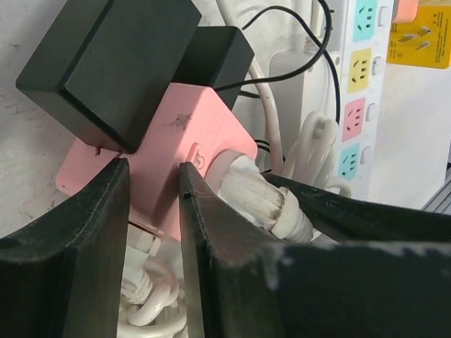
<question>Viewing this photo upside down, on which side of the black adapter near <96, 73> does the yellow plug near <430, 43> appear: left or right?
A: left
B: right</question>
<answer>A</answer>
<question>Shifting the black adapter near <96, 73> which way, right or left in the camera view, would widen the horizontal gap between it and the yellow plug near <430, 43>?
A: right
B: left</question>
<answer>B</answer>
